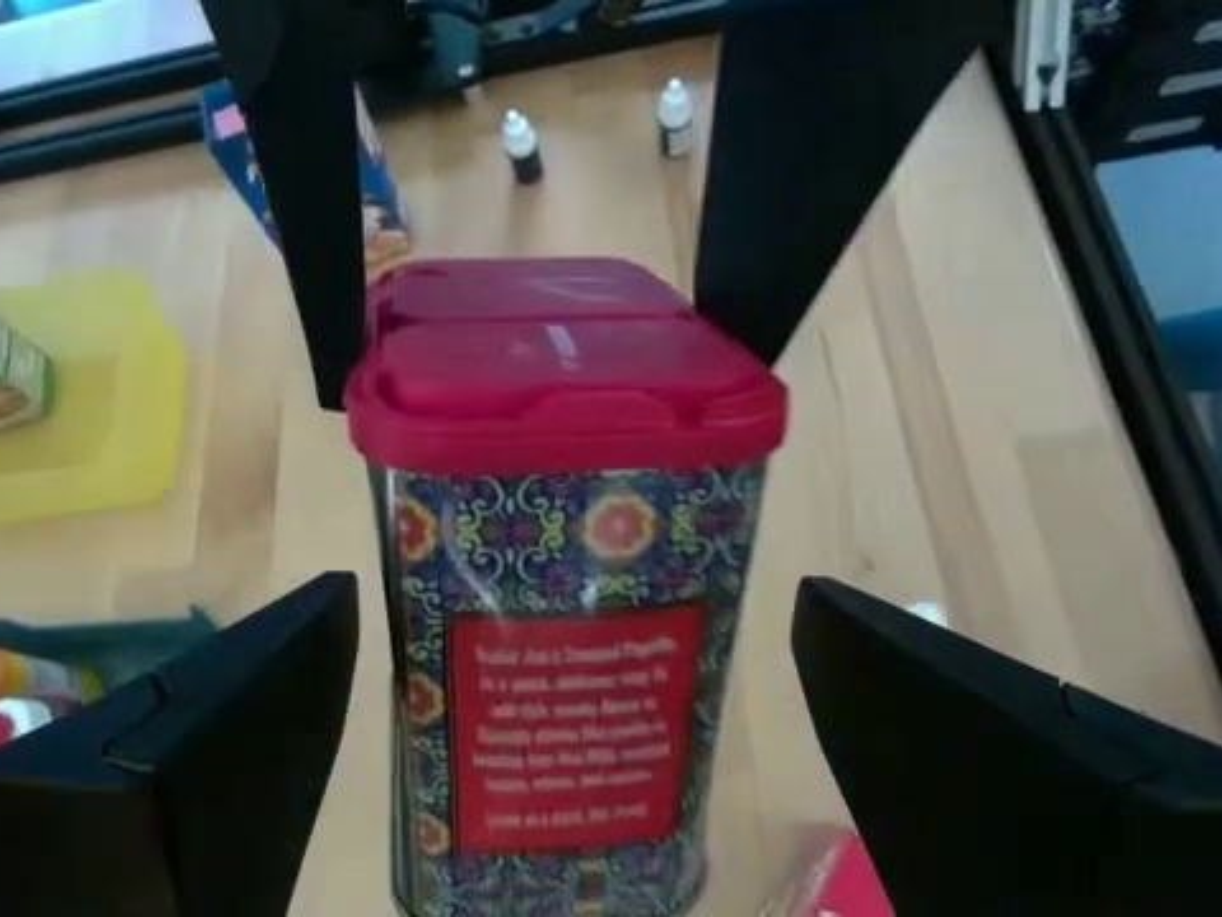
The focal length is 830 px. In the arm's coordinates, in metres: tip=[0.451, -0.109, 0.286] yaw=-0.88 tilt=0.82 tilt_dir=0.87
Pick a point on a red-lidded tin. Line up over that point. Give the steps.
Red-lidded tin: pixel (563, 546)
Spot straight below the gripper: (572, 610)
Error right in the picture ≈ 0.002 m
Error up in the picture ≈ -0.001 m
Picture right, in the arm's axes = (cos(yaw), sin(yaw)) = (cos(-0.88), sin(-0.88)) = (0.637, -0.771)
Picture up, in the arm's axes = (-sin(yaw), cos(yaw)) = (0.771, 0.637)
Move = error right * picture right + error up * picture up = 0.002 * (0.637, -0.771) + (-0.001) * (0.771, 0.637) = (0.001, -0.002) m
New position = tip + move = (0.451, -0.109) + (0.001, -0.002) = (0.452, -0.111) m
Length of the move = sqrt(0.001^2 + (-0.002)^2) = 0.002 m
Already lined up (within 0.02 m)? 0.002 < 0.02, so yes
